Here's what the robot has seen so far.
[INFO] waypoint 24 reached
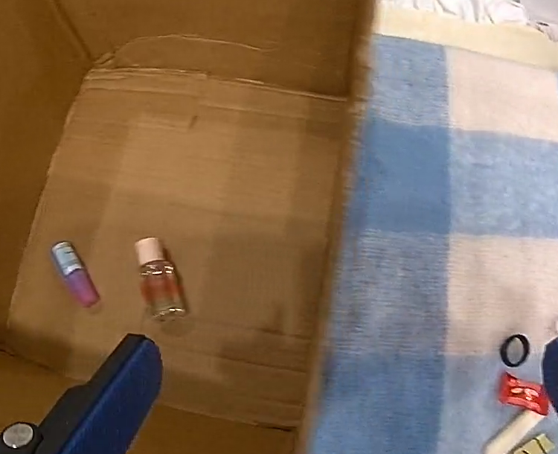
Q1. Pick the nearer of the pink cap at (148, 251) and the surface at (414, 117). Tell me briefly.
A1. The pink cap at (148, 251).

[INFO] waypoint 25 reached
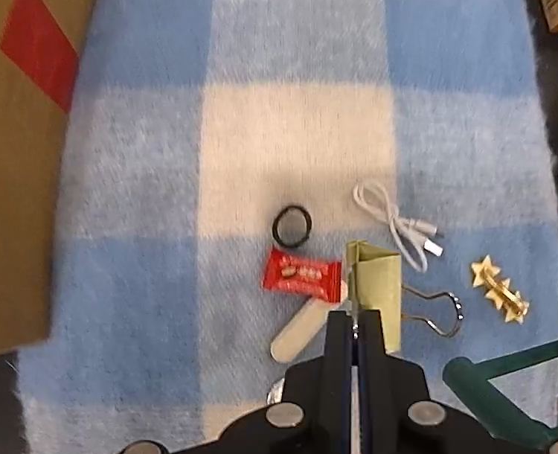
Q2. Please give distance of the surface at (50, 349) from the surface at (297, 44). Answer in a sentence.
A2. My estimate is 264 mm.

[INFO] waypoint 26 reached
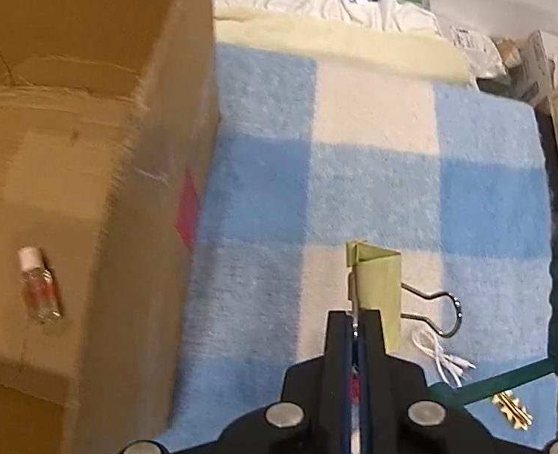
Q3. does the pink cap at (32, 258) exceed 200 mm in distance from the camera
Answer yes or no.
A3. Yes

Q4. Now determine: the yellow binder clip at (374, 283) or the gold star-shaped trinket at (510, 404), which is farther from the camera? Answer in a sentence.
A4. The gold star-shaped trinket is the farther one.

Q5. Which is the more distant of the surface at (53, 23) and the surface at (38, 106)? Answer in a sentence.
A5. That would be the surface at (38, 106).

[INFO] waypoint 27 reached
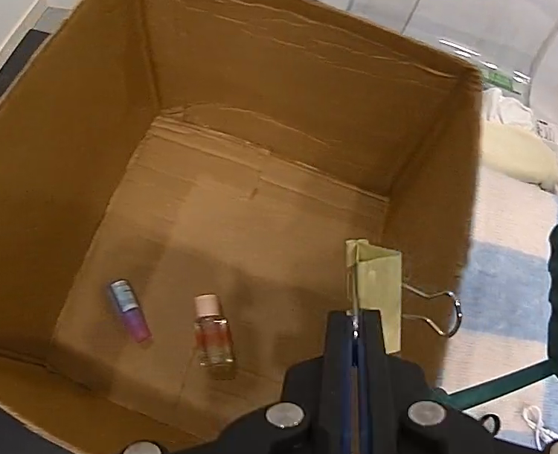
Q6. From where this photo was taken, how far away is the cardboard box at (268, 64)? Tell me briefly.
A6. 359 mm.

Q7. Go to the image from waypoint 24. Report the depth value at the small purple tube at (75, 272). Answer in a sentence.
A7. Its depth is about 339 mm.

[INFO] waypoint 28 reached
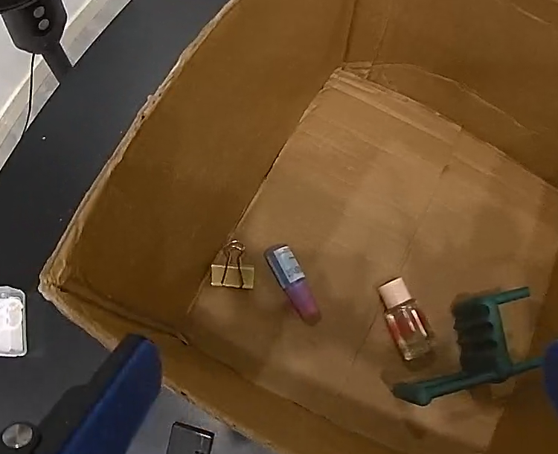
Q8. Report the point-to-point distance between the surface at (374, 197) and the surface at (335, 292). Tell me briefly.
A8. Straight line: 86 mm.

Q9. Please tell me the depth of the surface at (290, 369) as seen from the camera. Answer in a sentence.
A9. It's 334 mm away.

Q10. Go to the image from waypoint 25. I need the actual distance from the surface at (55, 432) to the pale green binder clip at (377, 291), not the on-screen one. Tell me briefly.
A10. Around 252 mm.

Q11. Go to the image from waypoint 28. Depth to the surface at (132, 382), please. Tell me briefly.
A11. Roughly 99 mm.

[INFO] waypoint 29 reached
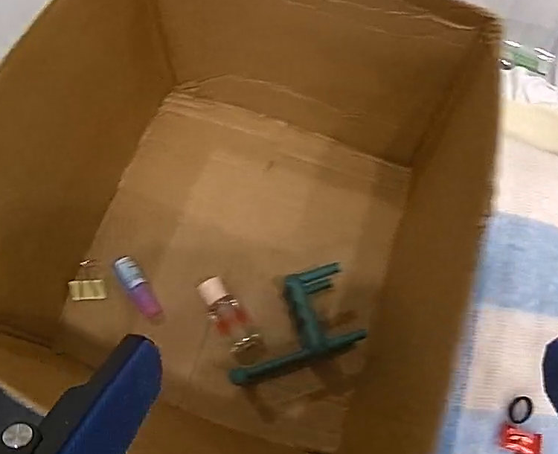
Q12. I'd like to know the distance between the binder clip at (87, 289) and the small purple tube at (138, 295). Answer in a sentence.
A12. The distance is about 52 mm.

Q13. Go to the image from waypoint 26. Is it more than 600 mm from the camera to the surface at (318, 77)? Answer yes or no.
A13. No

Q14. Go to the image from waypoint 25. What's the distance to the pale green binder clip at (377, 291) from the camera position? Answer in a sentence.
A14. Its depth is about 126 mm.

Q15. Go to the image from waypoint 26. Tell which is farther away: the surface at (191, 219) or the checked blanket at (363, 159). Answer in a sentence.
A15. The checked blanket at (363, 159) is the farther one.

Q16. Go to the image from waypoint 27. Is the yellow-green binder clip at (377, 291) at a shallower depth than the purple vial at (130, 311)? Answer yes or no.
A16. Yes

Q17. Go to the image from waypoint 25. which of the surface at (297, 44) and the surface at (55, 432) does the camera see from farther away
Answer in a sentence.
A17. The surface at (297, 44) is farther.

